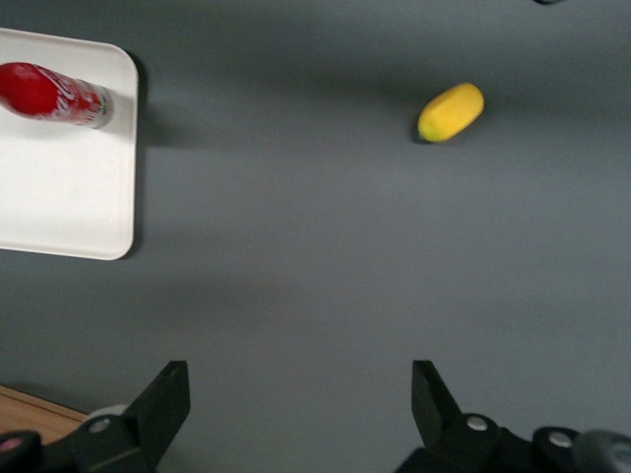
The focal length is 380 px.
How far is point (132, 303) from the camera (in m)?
0.52
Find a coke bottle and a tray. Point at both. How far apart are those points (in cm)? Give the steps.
Coke bottle: pixel (35, 93), depth ≈ 34.8 cm
Tray: pixel (66, 174), depth ≈ 48.2 cm
Difference in the image plane ≈ 8.2 cm
Depth difference = 48.2 - 34.8 = 13.4 cm
Total distance = √(difference in the image plane² + depth difference²) = √(8.2² + 13.4²) = 15.7 cm
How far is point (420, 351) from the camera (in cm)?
55.9
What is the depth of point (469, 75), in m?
0.48
